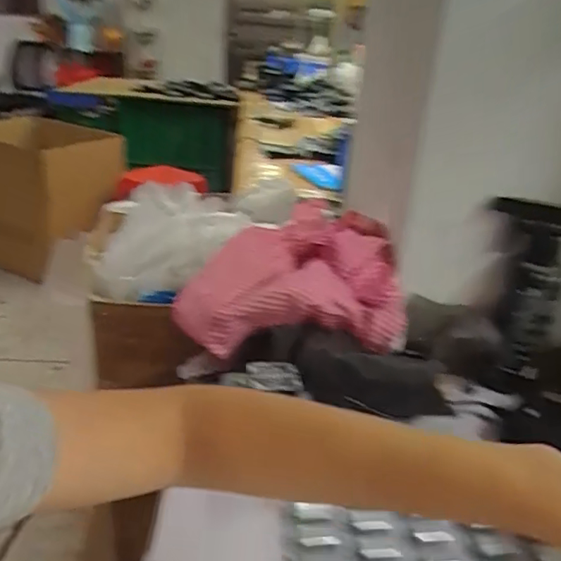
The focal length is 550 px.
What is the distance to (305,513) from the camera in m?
0.41

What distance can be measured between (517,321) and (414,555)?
0.889 feet

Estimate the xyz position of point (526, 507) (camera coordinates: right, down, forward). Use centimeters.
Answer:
(11.2, 10.3, 24.4)

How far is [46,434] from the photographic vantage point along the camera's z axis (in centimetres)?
24.9

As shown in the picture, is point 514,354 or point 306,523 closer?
point 306,523

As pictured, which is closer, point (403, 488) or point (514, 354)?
point (403, 488)

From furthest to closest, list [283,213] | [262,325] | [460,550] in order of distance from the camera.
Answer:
[283,213] > [262,325] > [460,550]

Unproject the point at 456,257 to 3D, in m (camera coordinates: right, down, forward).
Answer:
(0.193, -0.025, 0.595)

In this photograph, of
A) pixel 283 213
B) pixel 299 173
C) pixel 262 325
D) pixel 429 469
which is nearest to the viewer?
pixel 429 469

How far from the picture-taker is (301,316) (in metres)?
0.54

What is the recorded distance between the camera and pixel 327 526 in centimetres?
39.7

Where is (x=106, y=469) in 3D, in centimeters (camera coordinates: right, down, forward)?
(-9.1, 9.9, 28.8)

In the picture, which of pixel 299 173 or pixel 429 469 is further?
pixel 299 173

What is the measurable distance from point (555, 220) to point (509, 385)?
0.598 ft

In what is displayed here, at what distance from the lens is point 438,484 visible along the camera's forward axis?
26.3 cm

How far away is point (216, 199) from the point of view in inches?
32.35

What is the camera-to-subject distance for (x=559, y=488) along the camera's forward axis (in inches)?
9.57

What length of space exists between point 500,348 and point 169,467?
0.40 meters

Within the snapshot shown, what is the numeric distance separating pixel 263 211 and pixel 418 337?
335 millimetres

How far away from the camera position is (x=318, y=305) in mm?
530

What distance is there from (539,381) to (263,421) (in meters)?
0.40

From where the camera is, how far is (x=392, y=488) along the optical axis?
0.896 ft

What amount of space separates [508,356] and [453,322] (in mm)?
68
